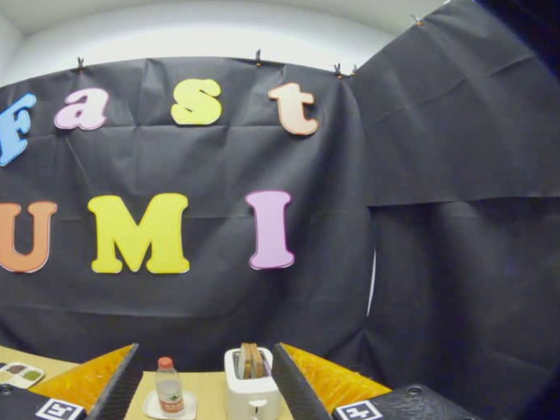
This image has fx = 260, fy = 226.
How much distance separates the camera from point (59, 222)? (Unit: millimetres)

approximately 678 millimeters

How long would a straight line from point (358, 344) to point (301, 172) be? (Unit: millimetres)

approximately 836 millimeters

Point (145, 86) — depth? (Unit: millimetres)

approximately 838 millimeters

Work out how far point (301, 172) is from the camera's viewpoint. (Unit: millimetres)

approximately 971 millimeters

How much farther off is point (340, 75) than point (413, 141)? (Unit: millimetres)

approximately 315 millimeters

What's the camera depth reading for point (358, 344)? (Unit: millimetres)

approximately 944 millimeters

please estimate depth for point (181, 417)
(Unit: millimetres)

approximately 402 millimeters

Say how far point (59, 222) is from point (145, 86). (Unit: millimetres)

approximately 694 millimeters

